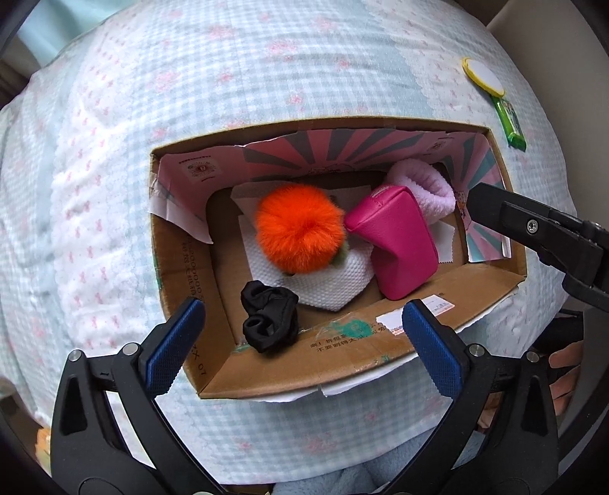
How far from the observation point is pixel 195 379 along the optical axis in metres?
0.121

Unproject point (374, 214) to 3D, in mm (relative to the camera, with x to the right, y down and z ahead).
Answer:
(56, -15, 184)

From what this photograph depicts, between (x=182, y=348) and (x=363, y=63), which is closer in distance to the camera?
(x=182, y=348)

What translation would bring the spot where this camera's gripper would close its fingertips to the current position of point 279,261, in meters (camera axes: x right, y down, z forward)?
(-0.019, -0.013, 0.046)

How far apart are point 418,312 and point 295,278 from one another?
0.407 ft

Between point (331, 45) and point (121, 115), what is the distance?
32.9cm

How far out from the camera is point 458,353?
0.210 feet

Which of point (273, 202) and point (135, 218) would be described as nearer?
point (273, 202)

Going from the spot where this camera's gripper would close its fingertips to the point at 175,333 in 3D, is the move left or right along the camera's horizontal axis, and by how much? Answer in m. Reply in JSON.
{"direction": "left", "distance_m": 0.054}

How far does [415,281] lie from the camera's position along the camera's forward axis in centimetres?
20.4

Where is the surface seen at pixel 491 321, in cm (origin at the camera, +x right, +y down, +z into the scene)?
(28.8, 13.7, 25.9)

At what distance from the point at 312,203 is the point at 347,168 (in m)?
0.079

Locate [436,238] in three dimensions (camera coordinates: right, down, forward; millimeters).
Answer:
(161, 7, 256)

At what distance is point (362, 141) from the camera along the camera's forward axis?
7.20 inches

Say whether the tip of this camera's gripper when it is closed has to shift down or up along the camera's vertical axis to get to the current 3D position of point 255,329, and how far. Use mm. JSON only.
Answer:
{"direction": "down", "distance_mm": 35}

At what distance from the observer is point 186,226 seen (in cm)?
16.9

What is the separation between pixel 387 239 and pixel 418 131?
0.318 ft

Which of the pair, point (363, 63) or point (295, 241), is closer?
point (295, 241)

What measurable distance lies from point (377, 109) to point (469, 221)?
0.187 meters

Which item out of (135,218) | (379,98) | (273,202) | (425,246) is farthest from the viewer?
(379,98)

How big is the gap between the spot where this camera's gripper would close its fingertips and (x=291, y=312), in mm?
54

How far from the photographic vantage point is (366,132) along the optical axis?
169 mm

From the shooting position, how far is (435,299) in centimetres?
19.2

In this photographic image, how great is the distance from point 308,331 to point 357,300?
65 mm

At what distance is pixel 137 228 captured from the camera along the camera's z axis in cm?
22.1

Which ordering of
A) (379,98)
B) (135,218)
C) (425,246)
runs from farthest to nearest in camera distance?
(379,98) → (135,218) → (425,246)

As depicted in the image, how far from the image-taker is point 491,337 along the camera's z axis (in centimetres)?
25.7
